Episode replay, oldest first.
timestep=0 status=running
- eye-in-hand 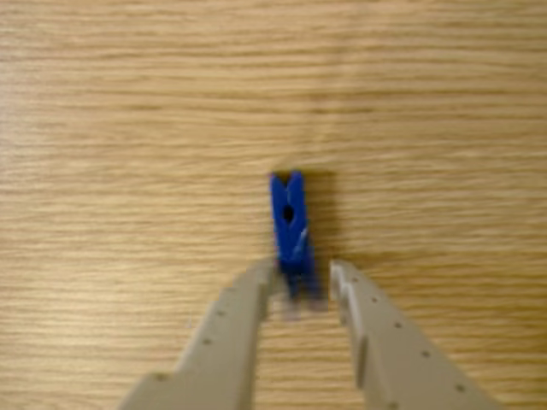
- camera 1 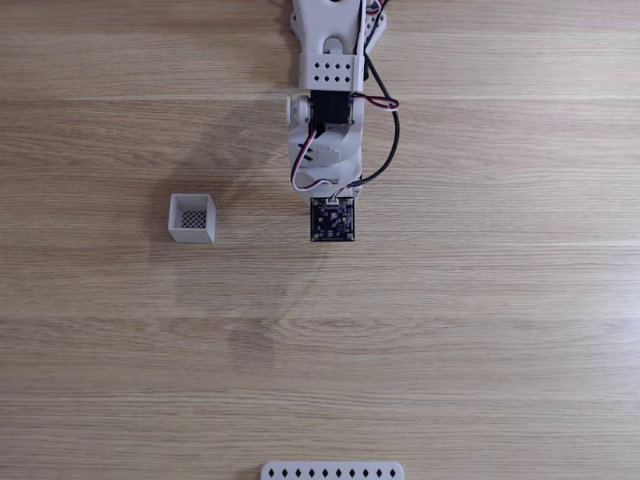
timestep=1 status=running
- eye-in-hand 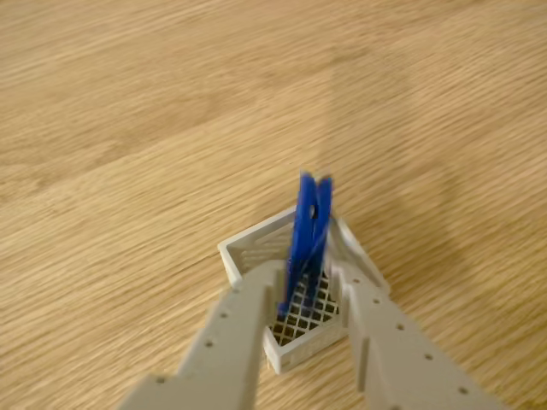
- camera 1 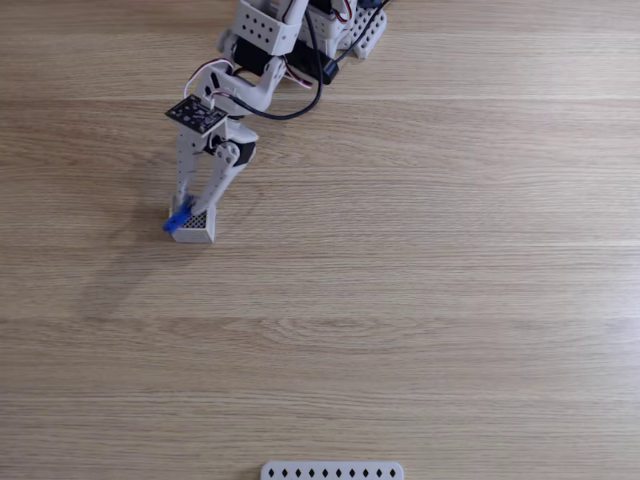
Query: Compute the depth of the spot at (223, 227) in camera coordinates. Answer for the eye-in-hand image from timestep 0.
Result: approx. 4.4 inches
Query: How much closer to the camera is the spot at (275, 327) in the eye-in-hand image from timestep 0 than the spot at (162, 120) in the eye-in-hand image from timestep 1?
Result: 2.9 inches
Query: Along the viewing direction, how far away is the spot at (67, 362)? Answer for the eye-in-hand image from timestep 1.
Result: approx. 5.2 inches
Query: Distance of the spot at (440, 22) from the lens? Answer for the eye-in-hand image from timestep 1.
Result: approx. 9.5 inches
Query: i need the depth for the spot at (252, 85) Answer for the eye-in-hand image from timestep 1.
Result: approx. 8.1 inches
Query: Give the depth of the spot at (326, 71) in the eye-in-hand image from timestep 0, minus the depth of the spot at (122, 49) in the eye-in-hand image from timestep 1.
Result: -5.1 inches
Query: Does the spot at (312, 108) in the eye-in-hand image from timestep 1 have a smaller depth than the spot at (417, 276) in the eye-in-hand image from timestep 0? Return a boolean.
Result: false
